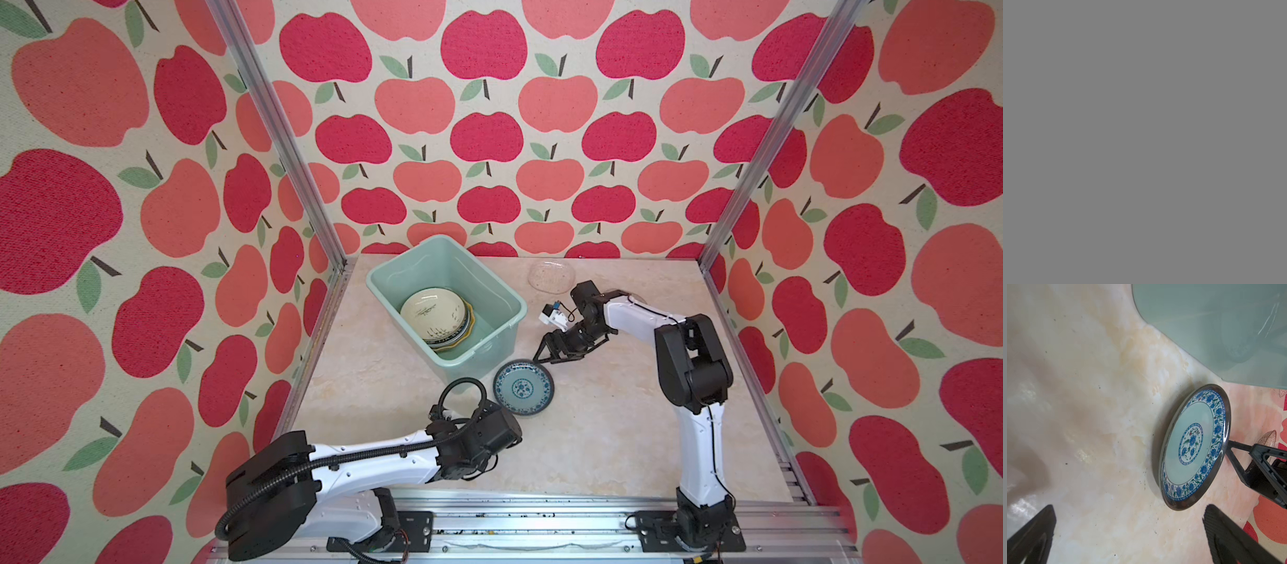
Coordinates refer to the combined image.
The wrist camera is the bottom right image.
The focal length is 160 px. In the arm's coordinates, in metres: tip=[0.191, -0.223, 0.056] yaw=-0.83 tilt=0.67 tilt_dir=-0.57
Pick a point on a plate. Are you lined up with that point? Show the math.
Plate: pixel (1194, 447)
Spot straight below the gripper: (1094, 473)
Offset right in the image ≈ 0.144 m
Offset up in the image ≈ -0.019 m (as if seen from straight overhead; perspective puts the point's pixel above the landing spot)
Image right, in the arm's axes = (cos(yaw), sin(yaw)) = (cos(-0.83), sin(-0.83)) = (0.675, -0.738)
Image up, in the arm's axes = (-sin(yaw), cos(yaw)) = (0.738, 0.675)
Move = offset right × image right + offset up × image up = 0.144 × (0.675, -0.738) + (-0.019) × (0.738, 0.675) = (0.083, -0.119) m
New position = tip + move = (0.191, -0.223) + (0.083, -0.119) = (0.274, -0.342) m
Length of the move = √(0.083² + (-0.119)²) = 0.145 m
Lined up (within 0.02 m)? 0.145 ≥ 0.02, so no
